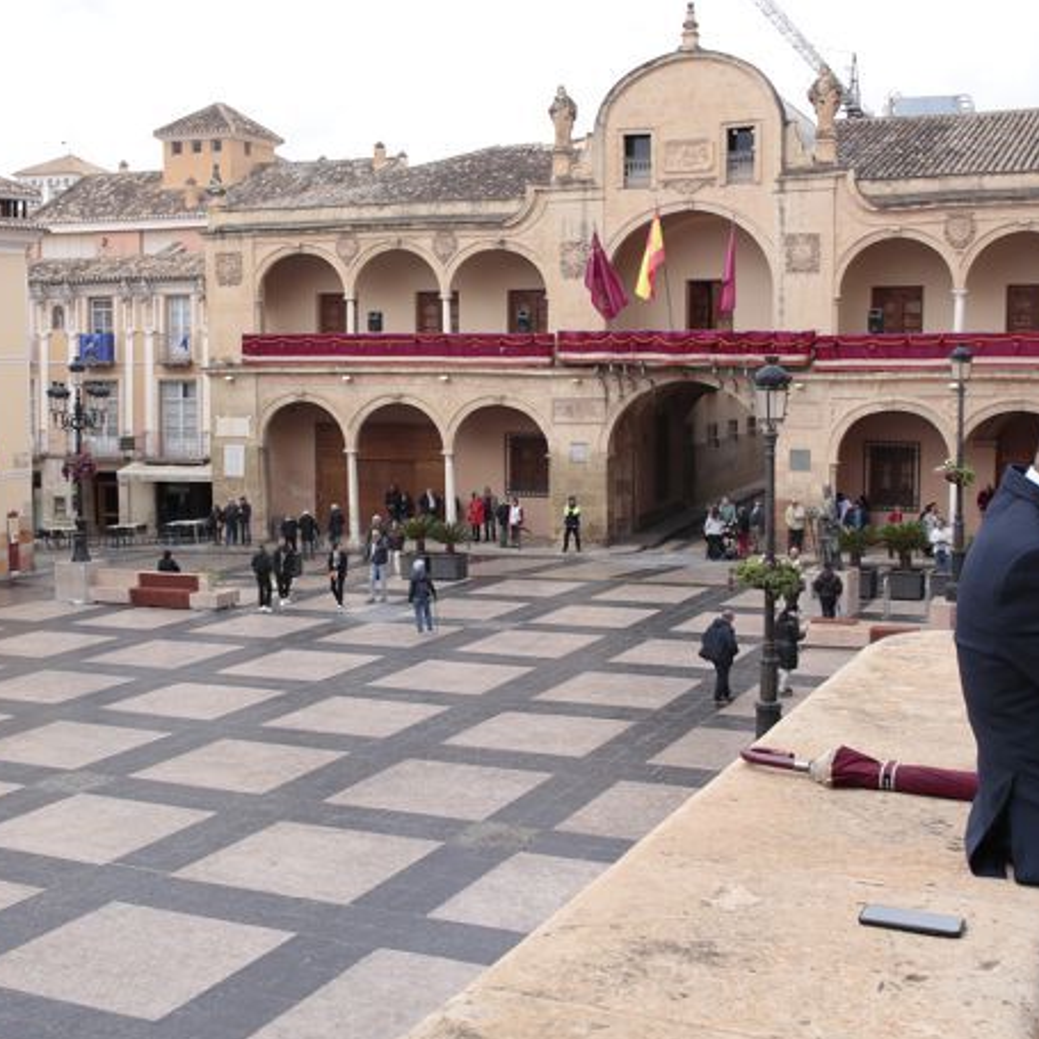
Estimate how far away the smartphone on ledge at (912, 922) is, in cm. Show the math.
Edge pixels: (857, 914), (966, 929)
Physical span ≈ 25.9 cm
Span in the image = √((966 − 857)² + (929 − 914)²) = 110 px
Focal length ≈ 1520 px
Distance from the camera = focal length × physical span / span in the image = 1520 × 25.9 / 110 = 357.9 cm
